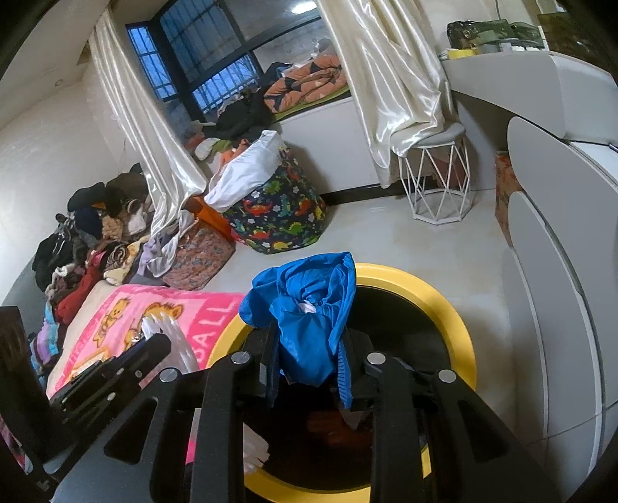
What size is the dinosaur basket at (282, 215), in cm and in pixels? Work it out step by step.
Actual size ≈ 50.3 cm
Opposite edges: (251, 247), (310, 183)
Apparent size = √((310 − 251)² + (247 − 183)²) = 87 px
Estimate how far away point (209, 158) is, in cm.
158.0
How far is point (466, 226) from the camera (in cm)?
92.6
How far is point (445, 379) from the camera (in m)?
0.06
